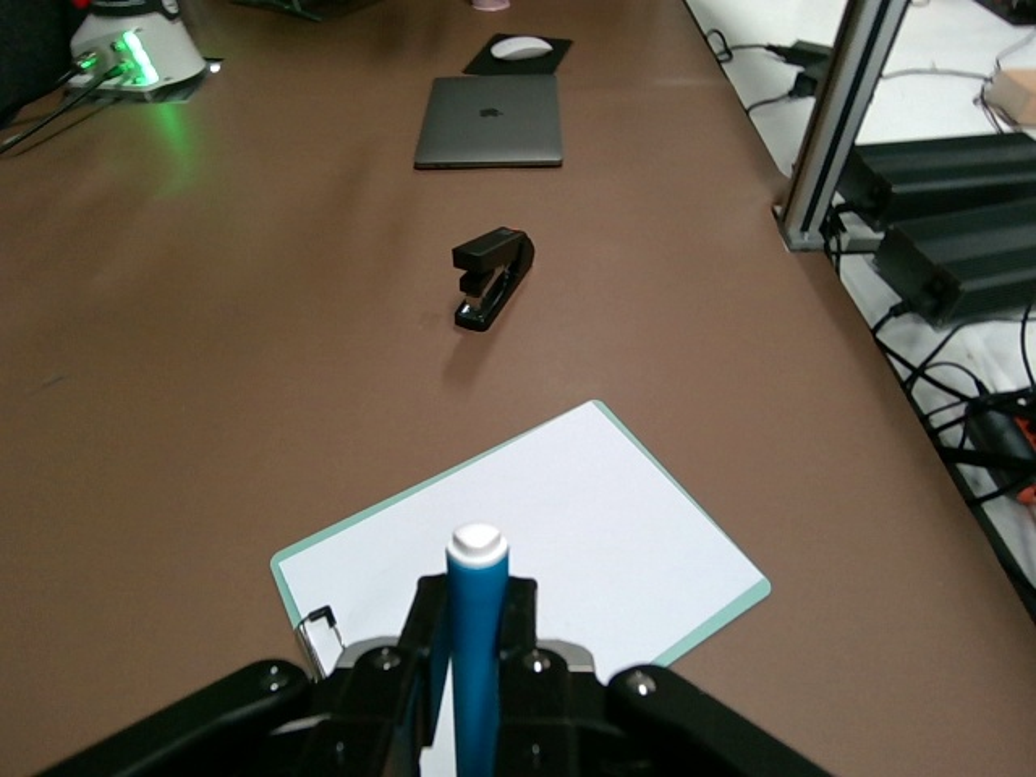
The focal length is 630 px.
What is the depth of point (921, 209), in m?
0.742
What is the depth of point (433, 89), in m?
1.047
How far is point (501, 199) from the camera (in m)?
0.826
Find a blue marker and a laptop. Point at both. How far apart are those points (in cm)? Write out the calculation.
Blue marker: pixel (476, 551), depth ≈ 15.6 cm
Laptop: pixel (483, 120), depth ≈ 96.3 cm
Offset in the image plane ≈ 46.0 cm
Depth offset = 96.3 - 15.6 = 80.7 cm
Distance = √(offset in the image plane² + depth offset²) = √(46.0² + 80.7²) = 92.9 cm
